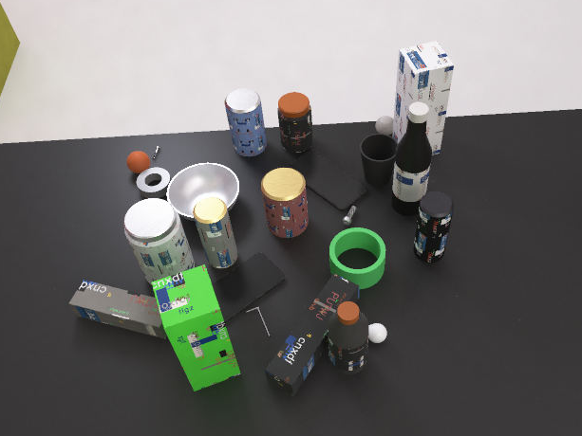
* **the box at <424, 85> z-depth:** 42.4in
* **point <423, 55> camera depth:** 42.4in
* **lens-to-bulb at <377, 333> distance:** 38.1in
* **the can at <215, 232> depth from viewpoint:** 39.9in
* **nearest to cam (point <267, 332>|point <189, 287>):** Point <189, 287>
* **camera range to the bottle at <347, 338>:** 34.6in
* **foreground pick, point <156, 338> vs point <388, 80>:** Point <156, 338>
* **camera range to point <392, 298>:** 40.8in
